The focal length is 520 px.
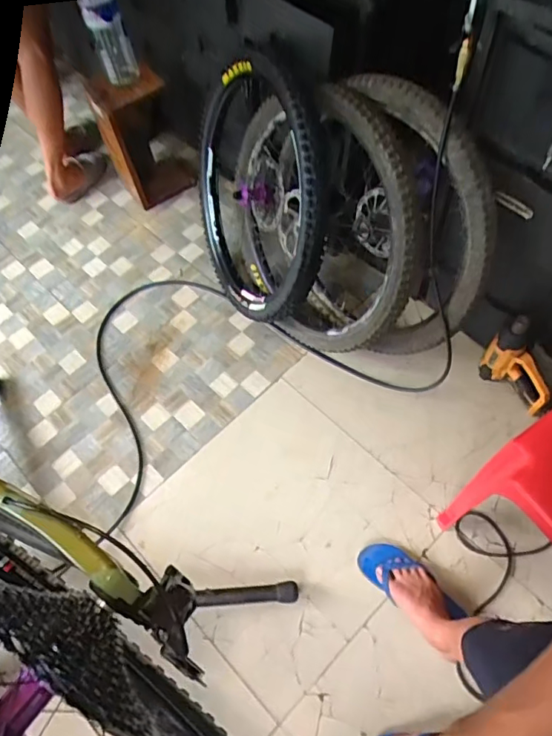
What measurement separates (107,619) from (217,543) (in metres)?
0.931

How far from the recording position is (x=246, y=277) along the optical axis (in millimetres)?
1693

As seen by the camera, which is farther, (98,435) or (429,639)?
(98,435)

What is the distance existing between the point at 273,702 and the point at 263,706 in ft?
0.077

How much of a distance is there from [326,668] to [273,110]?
52.45 inches

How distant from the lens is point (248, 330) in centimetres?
157.4

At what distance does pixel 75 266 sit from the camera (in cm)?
178.1

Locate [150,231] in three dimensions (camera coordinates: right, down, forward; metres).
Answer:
(-0.442, -0.481, 1.854)

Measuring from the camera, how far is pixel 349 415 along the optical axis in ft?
4.708

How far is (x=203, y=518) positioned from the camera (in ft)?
4.358

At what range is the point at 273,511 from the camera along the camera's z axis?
1340 mm

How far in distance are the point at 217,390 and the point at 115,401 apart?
0.972 ft

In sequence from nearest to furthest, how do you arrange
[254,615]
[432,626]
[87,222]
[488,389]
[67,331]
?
[432,626]
[254,615]
[488,389]
[67,331]
[87,222]

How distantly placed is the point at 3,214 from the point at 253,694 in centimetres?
176.4

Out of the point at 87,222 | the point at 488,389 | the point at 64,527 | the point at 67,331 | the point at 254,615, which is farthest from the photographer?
the point at 87,222

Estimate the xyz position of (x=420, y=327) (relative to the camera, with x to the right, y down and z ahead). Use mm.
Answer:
(364, -102, 1323)

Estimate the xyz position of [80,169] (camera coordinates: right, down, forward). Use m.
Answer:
(-0.725, -0.736, 1.944)

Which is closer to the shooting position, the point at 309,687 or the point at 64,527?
the point at 64,527

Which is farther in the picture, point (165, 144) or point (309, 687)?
point (165, 144)

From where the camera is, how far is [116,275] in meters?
1.768

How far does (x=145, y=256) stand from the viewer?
5.944ft

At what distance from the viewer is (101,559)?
0.411m

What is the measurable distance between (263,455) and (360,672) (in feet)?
1.817
